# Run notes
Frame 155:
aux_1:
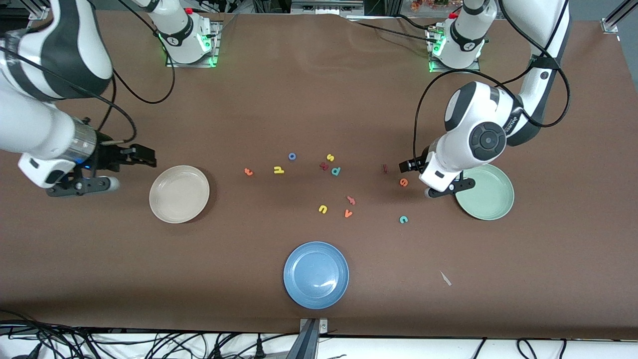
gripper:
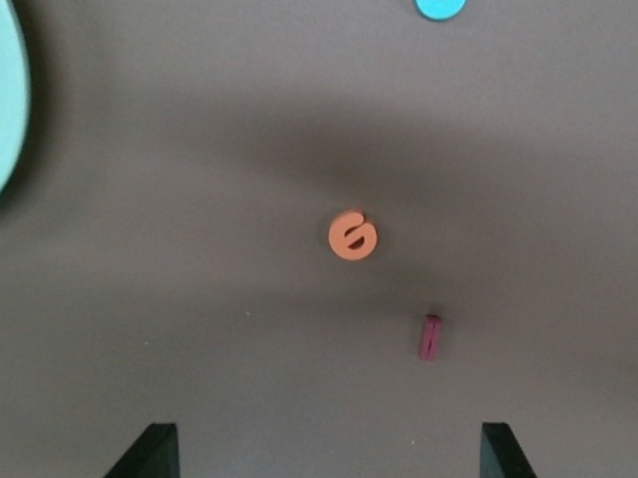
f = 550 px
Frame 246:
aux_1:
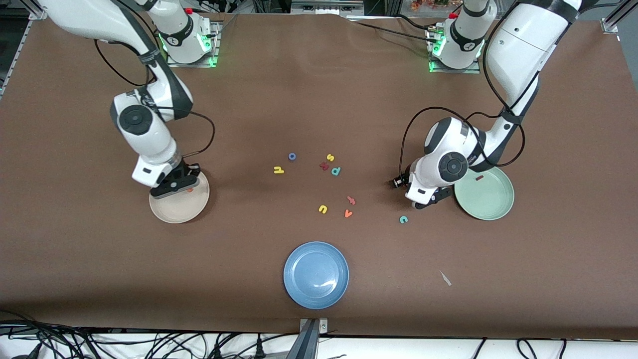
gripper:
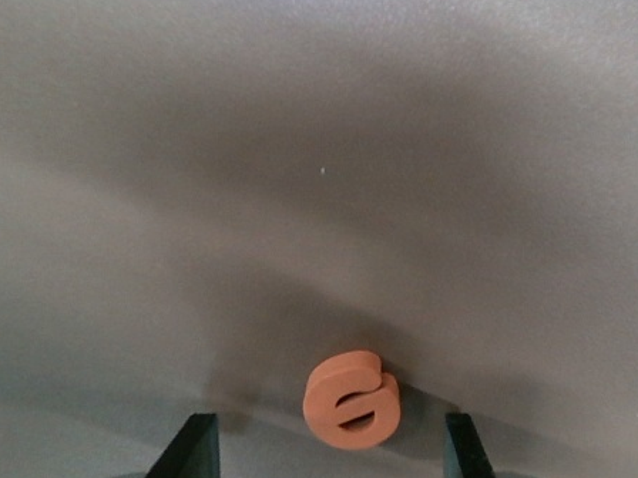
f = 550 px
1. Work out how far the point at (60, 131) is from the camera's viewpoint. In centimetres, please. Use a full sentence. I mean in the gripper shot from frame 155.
From where the picture was taken, the point at (60, 131) is about 28.8 cm away.
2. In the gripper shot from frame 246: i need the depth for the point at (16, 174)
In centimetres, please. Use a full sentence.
The distance from the camera to the point at (16, 174) comes out to 13.5 cm.
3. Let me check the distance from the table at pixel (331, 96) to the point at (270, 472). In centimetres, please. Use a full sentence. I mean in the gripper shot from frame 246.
The table at pixel (331, 96) and the point at (270, 472) are 10.9 cm apart.
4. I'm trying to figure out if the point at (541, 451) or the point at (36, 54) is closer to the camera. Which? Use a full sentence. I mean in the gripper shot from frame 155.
Weighing the point at (541, 451) against the point at (36, 54) for camera distance, the nearer is the point at (36, 54).
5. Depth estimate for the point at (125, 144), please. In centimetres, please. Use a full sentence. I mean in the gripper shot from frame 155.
The camera sees the point at (125, 144) at a depth of 28.9 cm.
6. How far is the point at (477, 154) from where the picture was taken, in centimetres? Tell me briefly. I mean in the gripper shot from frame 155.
The depth of the point at (477, 154) is 27.8 cm.
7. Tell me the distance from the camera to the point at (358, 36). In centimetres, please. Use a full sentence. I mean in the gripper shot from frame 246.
In camera coordinates, the point at (358, 36) has a depth of 11.5 cm.
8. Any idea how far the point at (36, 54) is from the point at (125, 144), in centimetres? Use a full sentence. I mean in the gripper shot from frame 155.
The vector from the point at (36, 54) to the point at (125, 144) has a length of 5.8 cm.
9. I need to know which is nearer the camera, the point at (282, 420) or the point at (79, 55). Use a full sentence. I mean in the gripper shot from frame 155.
Comparing the point at (282, 420) with the point at (79, 55), the nearer to the camera is the point at (79, 55).
